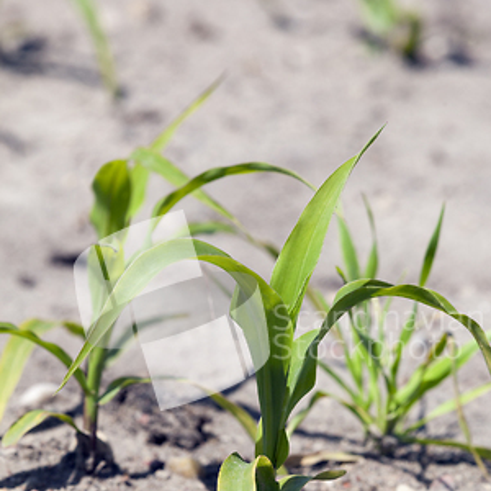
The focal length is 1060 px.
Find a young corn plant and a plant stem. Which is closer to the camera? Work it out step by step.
Young corn plant: pixel (277, 365), depth: about 39.6 cm
Plant stem: pixel (94, 398), depth: about 46.8 cm
Compare the depths: 39.6 < 46.8
Closer: young corn plant
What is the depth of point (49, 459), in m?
0.490
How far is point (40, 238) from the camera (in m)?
0.678
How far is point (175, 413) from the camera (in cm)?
53.4
